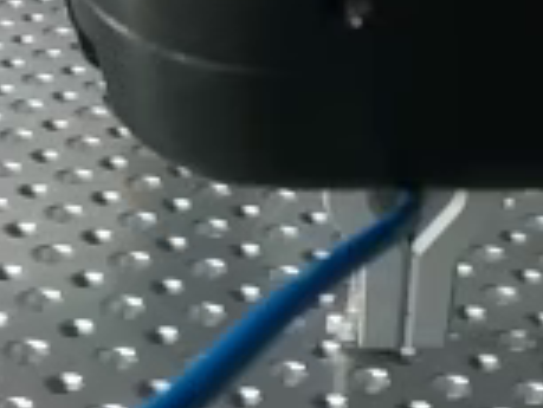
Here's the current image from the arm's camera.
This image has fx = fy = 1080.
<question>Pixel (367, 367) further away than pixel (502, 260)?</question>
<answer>no</answer>
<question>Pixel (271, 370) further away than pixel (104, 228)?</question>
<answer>no</answer>
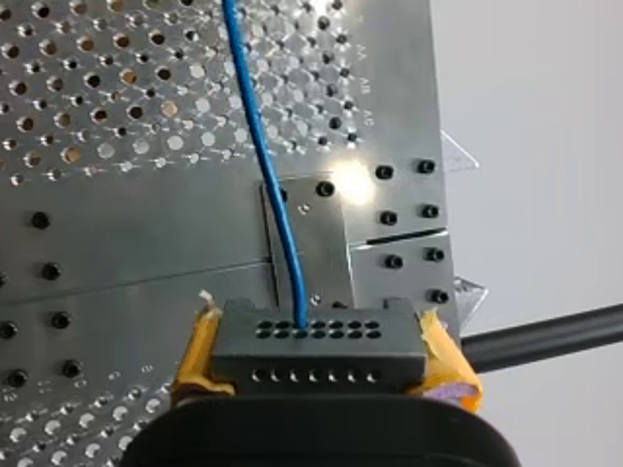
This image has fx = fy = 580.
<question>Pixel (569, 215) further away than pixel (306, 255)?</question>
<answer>yes</answer>
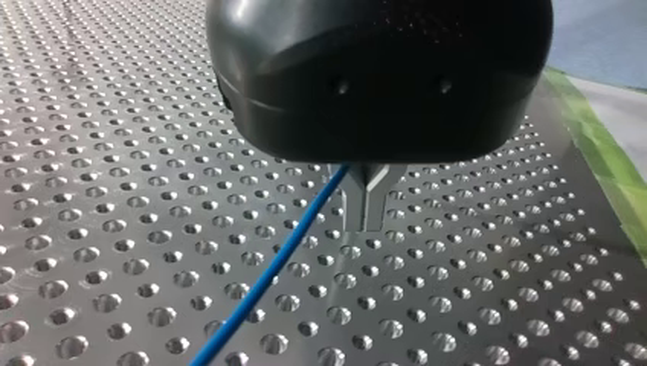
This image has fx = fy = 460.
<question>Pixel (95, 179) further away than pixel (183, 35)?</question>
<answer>no</answer>
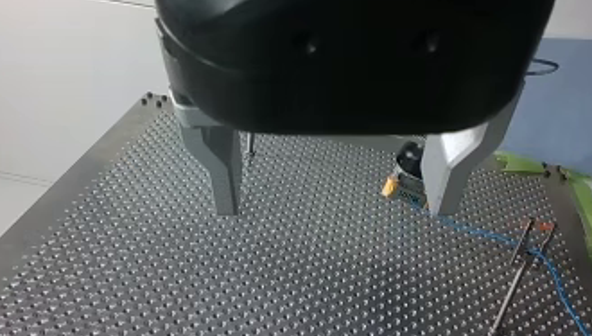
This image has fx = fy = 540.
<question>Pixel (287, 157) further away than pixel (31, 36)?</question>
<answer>no</answer>
